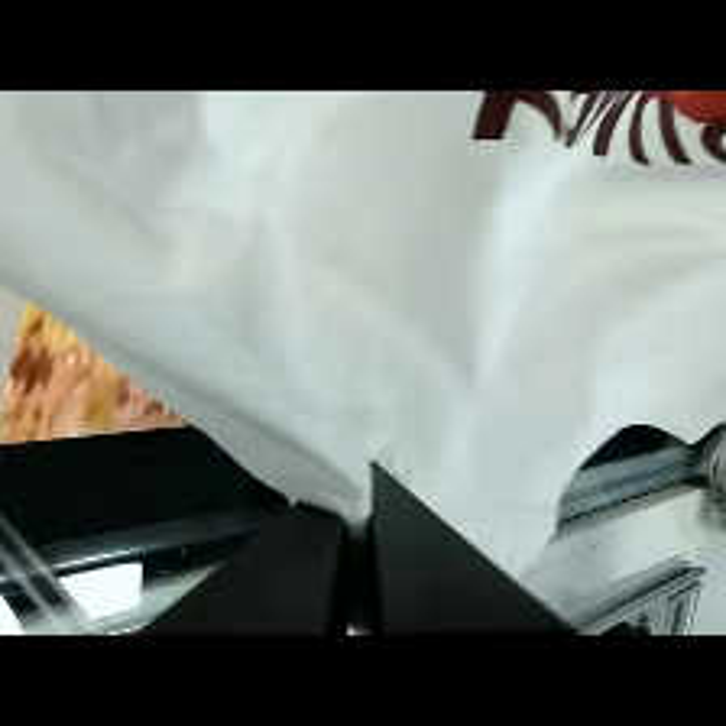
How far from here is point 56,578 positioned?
31.0 cm

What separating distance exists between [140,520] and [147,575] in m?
0.027

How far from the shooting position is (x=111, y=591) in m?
0.328

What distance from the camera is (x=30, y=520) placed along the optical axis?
0.970ft

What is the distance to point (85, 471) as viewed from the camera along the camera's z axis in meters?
0.307

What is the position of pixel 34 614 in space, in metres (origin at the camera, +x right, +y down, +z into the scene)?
(-0.119, 0.094, 0.304)

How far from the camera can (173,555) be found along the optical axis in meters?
0.345

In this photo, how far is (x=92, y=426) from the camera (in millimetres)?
305

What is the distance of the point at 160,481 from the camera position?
13.09 inches

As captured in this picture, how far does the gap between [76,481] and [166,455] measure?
41 mm

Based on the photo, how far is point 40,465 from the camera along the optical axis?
0.293 metres

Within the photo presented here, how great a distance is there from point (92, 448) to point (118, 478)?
0.060ft

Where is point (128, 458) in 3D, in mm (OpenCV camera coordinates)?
(-86, 34, 319)

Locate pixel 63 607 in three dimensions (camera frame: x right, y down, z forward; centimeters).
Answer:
(-11.1, 9.4, 31.4)

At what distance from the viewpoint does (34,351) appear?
0.922 feet

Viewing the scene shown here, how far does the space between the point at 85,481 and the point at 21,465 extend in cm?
2.8

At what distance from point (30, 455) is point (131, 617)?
3.64 inches
